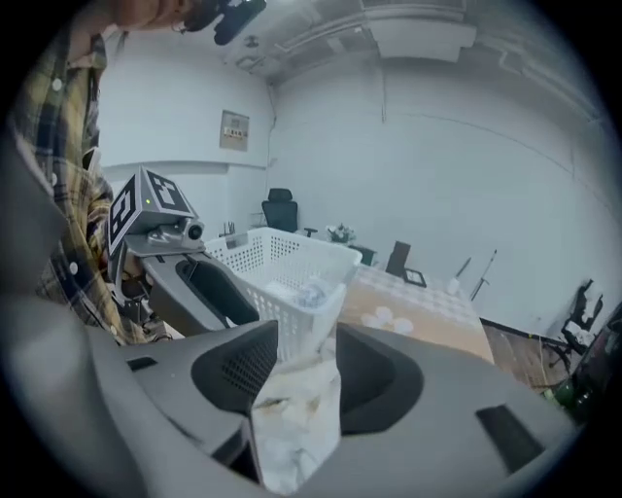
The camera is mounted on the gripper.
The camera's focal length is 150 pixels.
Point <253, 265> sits 48 cm from the camera.
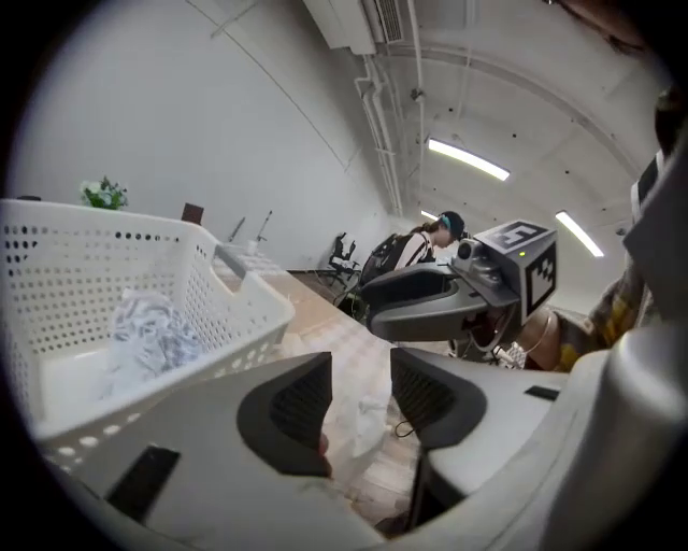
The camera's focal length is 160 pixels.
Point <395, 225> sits 582 cm from the camera.
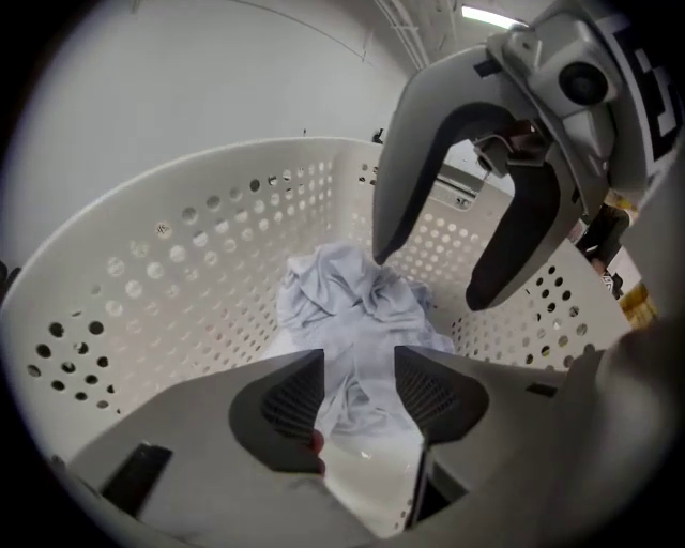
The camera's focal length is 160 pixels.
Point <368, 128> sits 231 cm from the camera.
